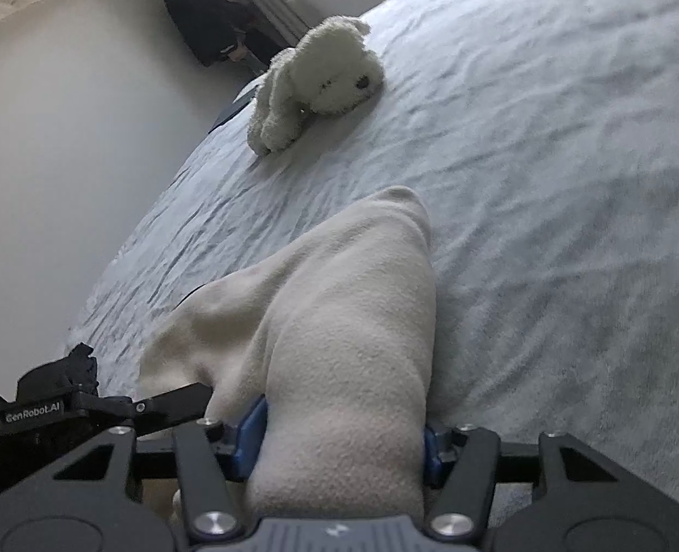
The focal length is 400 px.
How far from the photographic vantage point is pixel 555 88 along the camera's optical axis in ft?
0.815

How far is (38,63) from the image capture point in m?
1.430

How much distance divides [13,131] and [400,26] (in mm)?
1762

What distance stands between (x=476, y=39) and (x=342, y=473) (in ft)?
1.605

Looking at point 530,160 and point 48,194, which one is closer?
point 530,160

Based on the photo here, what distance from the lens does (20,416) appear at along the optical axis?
0.142 meters

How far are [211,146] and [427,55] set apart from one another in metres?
0.945

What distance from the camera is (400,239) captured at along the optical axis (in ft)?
0.558

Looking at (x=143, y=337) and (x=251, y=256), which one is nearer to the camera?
(x=251, y=256)

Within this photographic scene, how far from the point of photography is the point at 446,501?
60 millimetres

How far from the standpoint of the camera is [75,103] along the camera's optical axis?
5.234ft

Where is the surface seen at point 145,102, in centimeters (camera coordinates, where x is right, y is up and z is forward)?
(-105.3, 97.8, 191.1)

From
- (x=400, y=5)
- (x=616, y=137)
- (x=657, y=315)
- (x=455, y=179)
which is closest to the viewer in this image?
(x=657, y=315)

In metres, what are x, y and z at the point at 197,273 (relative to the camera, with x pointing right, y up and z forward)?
(-0.170, 0.005, 0.468)

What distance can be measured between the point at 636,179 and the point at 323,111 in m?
0.447

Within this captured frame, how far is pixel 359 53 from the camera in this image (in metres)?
0.484

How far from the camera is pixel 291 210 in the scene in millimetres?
404
